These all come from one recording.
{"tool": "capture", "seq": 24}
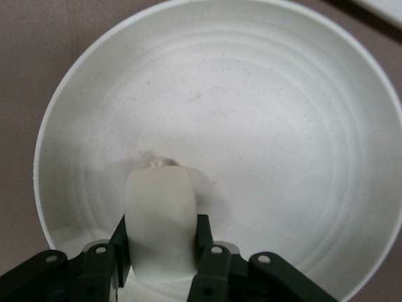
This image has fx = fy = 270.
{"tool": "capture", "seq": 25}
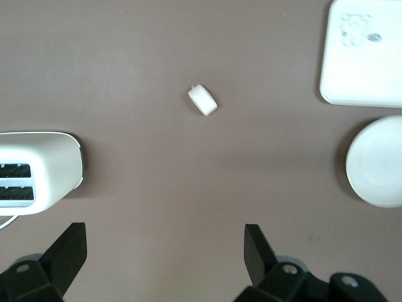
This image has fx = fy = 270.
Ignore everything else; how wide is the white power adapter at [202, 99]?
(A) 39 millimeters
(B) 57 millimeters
A
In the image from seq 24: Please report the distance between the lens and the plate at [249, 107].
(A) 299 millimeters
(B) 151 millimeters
B
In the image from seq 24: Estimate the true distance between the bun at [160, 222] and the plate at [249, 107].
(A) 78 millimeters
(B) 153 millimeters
A
